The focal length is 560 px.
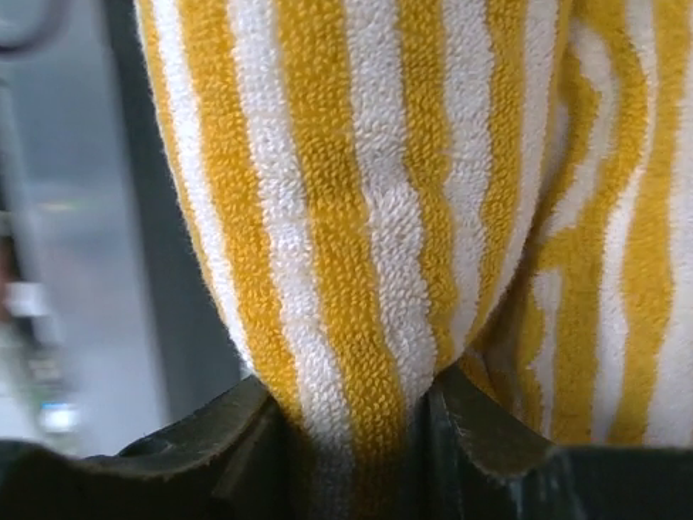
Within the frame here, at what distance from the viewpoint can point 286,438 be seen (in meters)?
0.08

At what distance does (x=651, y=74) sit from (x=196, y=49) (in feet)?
0.25

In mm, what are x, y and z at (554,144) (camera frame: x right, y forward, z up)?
(40, 106, 22)

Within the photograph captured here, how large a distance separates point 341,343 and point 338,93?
39 millimetres

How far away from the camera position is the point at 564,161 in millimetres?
106

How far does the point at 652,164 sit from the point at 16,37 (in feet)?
1.73

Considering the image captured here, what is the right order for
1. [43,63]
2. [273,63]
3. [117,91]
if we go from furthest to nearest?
[43,63] → [117,91] → [273,63]

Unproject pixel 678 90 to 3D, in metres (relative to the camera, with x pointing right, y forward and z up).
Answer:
(0.056, 0.091, 0.029)

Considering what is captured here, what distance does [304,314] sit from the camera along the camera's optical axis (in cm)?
9.2

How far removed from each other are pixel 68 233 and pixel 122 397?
14.6cm

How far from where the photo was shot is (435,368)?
99 mm

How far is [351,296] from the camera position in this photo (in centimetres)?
9.0

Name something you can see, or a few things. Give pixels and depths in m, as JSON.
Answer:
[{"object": "striped towel", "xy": [389, 151], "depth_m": 0.086}]

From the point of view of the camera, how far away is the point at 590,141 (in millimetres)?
103

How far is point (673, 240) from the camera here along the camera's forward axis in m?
0.09

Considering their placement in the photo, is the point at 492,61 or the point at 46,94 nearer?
the point at 492,61

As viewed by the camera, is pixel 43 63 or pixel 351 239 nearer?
pixel 351 239

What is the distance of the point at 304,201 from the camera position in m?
0.09
